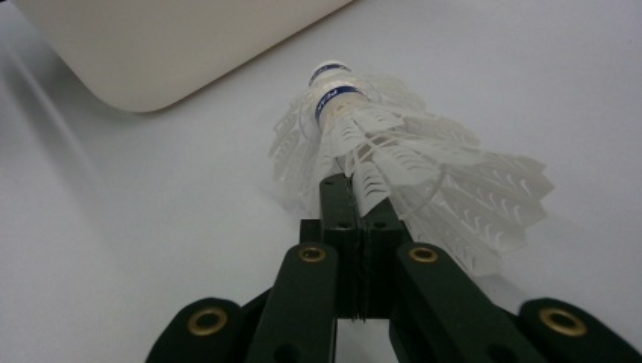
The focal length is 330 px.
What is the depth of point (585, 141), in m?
0.154
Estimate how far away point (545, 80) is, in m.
0.182
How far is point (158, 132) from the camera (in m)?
0.187
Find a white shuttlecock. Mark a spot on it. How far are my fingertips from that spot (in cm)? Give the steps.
Where the fingertips would meet: pixel (346, 206), depth ≈ 11.2 cm
White shuttlecock: pixel (358, 129), depth ≈ 10.9 cm
Ahead = object depth - fingertip depth = 10.9 - 11.2 = -0.3 cm
Right of the fingertips ≈ 0.4 cm
Down from the fingertips ≈ -2.6 cm
Distance = sqrt(ahead^2 + right^2 + down^2) = sqrt((-0.3)^2 + 0.4^2 + (-2.6)^2) = 2.6 cm
